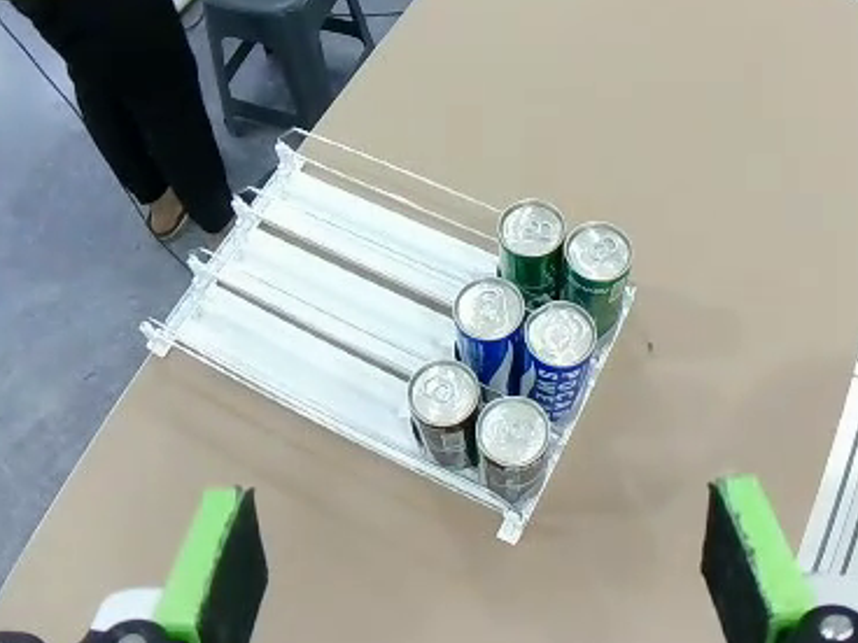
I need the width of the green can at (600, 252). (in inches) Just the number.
1.8

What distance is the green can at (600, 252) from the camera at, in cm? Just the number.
62.4

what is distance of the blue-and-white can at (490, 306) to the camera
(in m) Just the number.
0.603

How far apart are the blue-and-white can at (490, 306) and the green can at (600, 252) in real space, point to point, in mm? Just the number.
93

